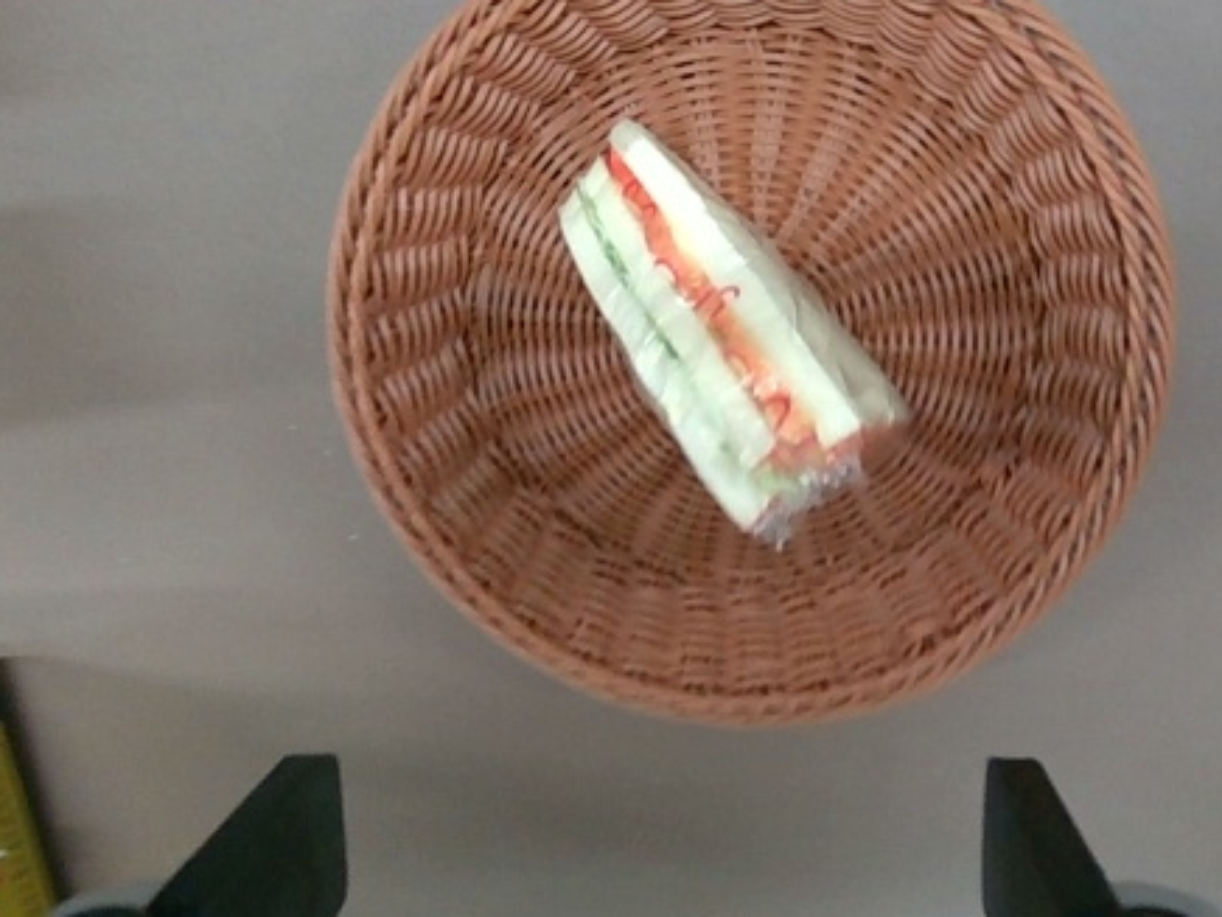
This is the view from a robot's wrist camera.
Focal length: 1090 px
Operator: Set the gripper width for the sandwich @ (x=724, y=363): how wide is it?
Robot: About 5.8 cm, judging by the image.
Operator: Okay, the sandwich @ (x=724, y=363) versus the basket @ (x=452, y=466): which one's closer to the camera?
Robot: Going with the sandwich.
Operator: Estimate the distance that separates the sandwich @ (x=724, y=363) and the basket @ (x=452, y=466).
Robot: Looks like 14.4 cm.
